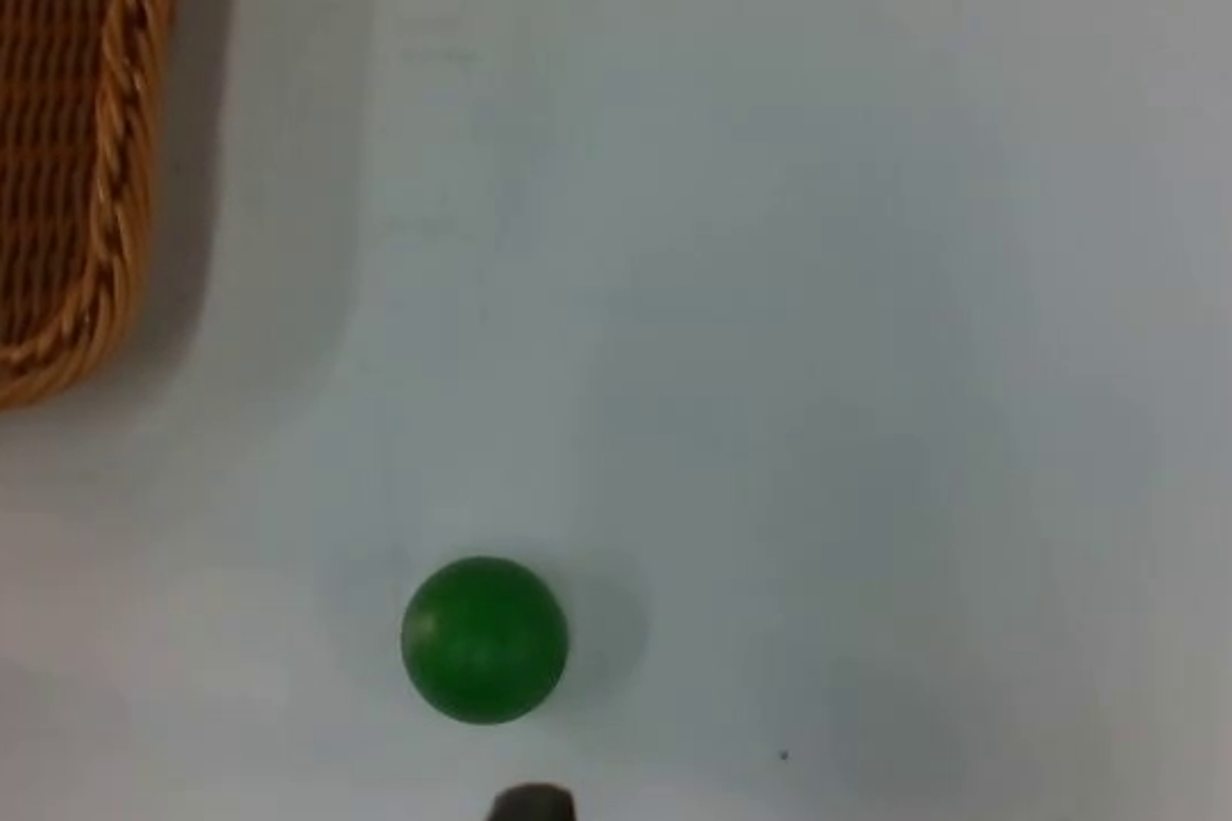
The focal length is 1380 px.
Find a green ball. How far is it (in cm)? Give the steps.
Pixel: (482, 640)
Opposite edges: (400, 640), (568, 640)
Size in the image = 568 - 400 = 168 px
Real size: about 4.3 cm
Depth = focal length * real size / size in the image = 1380 * 4.3 / 168 = 35.3 cm
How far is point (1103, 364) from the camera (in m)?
0.399
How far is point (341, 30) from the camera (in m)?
0.454
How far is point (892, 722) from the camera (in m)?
0.369
